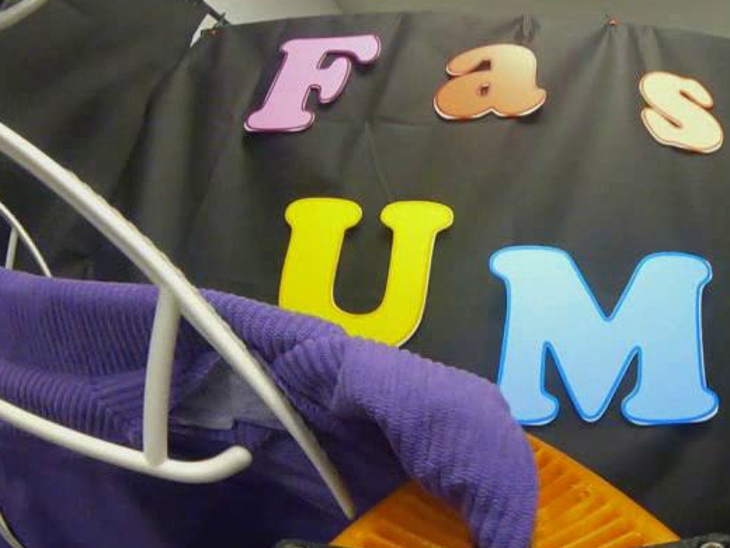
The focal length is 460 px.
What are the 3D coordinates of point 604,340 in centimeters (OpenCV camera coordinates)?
(32.6, 11.4, 55.9)

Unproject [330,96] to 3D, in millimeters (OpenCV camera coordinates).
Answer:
(-90, -406, 867)

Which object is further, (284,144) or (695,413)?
(284,144)

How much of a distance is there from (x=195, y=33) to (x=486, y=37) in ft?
3.014

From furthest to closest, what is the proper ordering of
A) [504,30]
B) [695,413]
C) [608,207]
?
1. [504,30]
2. [608,207]
3. [695,413]

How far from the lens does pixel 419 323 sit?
26.21 inches

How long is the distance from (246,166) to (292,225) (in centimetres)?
19.7

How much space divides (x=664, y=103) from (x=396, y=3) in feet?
7.061

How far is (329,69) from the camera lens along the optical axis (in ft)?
2.961

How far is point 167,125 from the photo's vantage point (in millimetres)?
941

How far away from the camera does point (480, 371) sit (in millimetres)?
610

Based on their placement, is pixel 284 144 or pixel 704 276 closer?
pixel 704 276

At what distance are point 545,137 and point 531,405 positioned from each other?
1.675 ft

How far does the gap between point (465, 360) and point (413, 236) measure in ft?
0.775

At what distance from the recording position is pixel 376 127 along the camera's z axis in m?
0.816

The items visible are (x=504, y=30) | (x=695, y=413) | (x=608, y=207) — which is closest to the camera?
(x=695, y=413)

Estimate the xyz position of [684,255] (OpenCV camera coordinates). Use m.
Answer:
(0.479, -0.023, 0.557)

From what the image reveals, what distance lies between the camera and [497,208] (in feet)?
2.242

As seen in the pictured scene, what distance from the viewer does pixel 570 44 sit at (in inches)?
30.18

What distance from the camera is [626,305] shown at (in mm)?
563

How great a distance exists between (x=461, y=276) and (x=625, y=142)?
40.0 centimetres

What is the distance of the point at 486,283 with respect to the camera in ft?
2.130

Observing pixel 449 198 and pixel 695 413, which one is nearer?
pixel 695 413
